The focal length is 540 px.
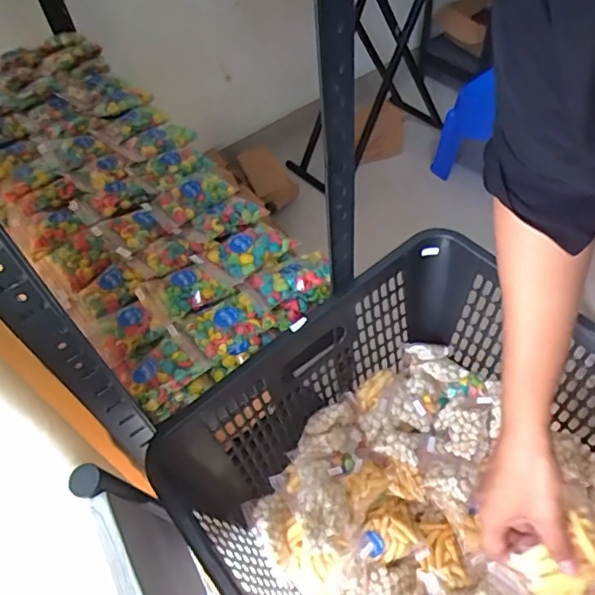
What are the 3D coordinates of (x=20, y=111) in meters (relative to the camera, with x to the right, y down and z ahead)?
(-0.424, -0.285, 0.825)

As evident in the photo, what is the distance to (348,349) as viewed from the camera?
2.102 feet

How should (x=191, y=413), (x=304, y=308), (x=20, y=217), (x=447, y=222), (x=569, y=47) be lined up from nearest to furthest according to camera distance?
(x=569, y=47)
(x=191, y=413)
(x=304, y=308)
(x=20, y=217)
(x=447, y=222)

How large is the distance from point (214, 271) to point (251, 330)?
0.285 ft

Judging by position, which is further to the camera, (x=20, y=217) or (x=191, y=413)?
(x=20, y=217)

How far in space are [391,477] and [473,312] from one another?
0.22 m

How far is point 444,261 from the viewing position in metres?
0.64

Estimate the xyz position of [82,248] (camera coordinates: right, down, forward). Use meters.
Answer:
(-0.263, -0.061, 0.661)

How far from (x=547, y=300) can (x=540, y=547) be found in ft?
0.68

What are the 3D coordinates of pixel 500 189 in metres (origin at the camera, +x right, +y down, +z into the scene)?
(0.160, -0.085, 0.424)

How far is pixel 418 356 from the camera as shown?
0.69 metres

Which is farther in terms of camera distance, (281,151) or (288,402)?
(281,151)

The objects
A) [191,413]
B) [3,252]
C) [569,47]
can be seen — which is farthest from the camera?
[191,413]

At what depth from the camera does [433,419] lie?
66.0 cm

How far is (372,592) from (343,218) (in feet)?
1.45

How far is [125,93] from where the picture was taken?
2.677ft

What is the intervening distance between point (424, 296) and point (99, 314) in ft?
1.29

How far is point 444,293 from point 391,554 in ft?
1.07

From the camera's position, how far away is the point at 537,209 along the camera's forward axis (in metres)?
0.41

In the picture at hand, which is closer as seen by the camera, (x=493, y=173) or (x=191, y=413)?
(x=493, y=173)

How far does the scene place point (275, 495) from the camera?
0.67 metres

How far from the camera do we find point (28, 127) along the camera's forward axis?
2.666 feet

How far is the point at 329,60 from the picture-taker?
1.240ft
